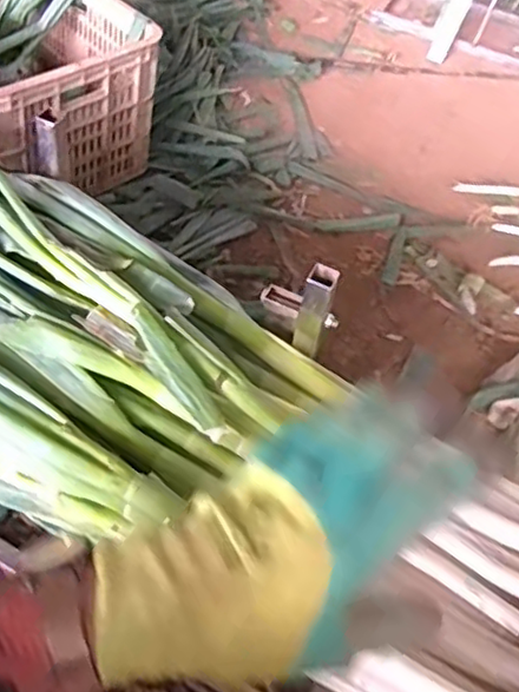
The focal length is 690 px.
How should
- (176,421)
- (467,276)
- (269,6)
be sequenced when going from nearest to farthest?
(176,421), (467,276), (269,6)

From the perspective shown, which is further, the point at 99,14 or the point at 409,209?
the point at 409,209

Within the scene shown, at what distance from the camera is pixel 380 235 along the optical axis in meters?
1.373

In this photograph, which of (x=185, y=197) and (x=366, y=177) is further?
(x=366, y=177)

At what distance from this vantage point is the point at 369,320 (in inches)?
47.99

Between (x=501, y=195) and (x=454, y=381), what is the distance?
0.492 m

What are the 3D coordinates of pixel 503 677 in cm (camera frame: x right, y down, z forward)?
(20.0, 27.2, 65.8)

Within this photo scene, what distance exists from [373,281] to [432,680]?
2.518 feet

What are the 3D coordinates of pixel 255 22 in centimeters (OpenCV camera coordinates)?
(-0.5, -87.5, 176.1)

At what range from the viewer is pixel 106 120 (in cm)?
115.3

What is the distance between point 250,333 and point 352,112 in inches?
41.51

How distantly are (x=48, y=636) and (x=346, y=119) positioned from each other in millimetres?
1463

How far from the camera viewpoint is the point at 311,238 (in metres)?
1.331

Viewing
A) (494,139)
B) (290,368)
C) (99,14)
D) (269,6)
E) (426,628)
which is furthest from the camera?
(269,6)

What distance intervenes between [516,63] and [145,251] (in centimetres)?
156.6

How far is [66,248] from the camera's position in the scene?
672mm

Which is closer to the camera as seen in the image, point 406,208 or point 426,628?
point 426,628

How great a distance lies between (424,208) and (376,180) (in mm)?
114

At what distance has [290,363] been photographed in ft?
2.388

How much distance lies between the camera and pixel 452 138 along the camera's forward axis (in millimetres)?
1606

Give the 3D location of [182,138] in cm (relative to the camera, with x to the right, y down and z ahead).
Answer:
(-16.1, -43.9, 139.5)

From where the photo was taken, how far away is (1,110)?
38.08 inches

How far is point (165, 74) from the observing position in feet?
4.718
